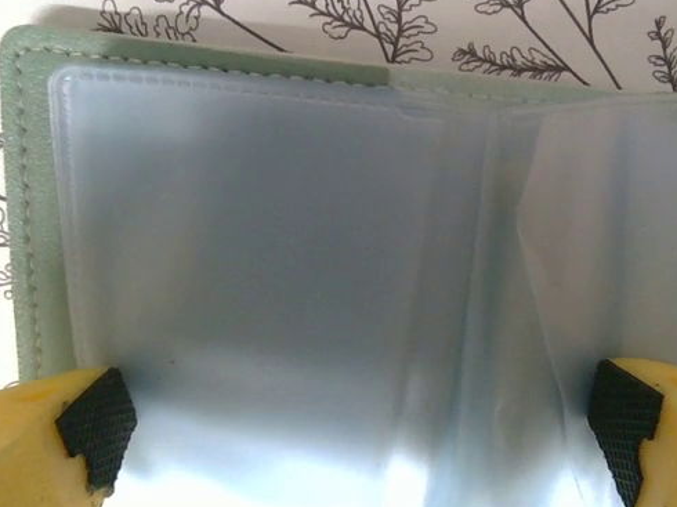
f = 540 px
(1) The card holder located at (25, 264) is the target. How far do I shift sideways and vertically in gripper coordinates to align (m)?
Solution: 0.057 m left and 0.020 m up
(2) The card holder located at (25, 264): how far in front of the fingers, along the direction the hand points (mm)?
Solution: around 7 mm
